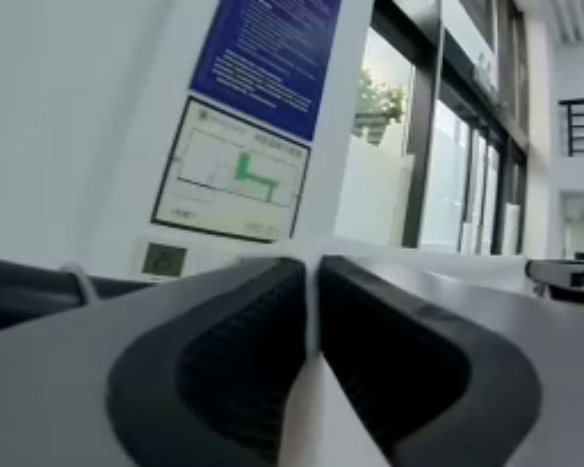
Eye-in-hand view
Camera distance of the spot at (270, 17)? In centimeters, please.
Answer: From the lens, the spot at (270, 17) is about 57.1 cm away.
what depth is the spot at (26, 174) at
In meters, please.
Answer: The range from the camera to the spot at (26, 174) is 0.398 m.
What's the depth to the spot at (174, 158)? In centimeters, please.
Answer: Relative to the camera, the spot at (174, 158) sits at a depth of 52.6 cm.
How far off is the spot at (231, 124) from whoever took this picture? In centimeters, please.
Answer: Relative to the camera, the spot at (231, 124) sits at a depth of 57.7 cm.
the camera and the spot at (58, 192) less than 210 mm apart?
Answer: No
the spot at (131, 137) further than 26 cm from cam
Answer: Yes
